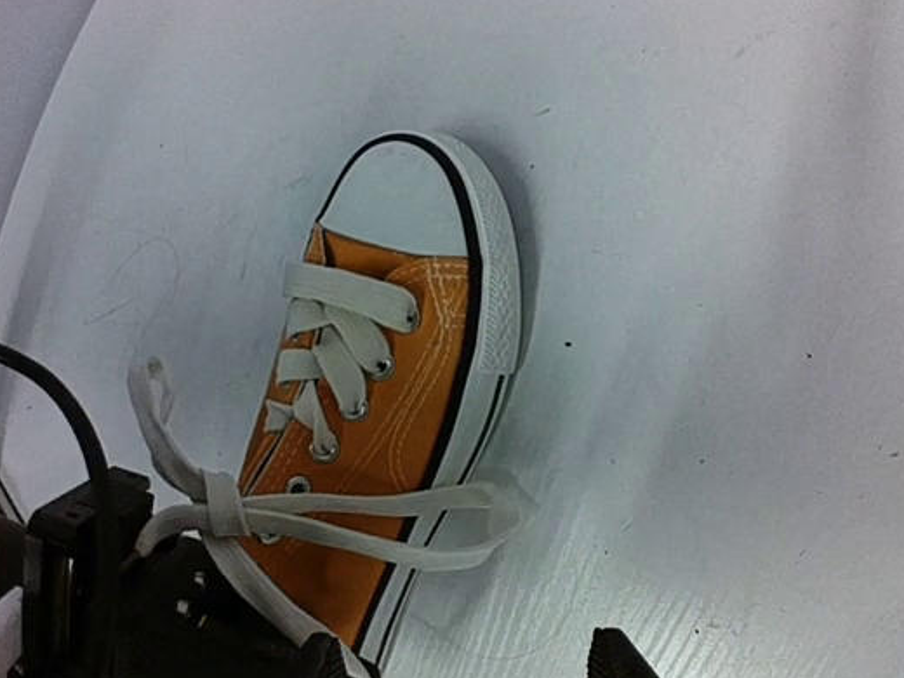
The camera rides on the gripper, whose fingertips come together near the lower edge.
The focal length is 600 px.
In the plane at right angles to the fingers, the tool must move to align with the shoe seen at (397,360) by 2.4 cm to the left and 0.1 cm up.
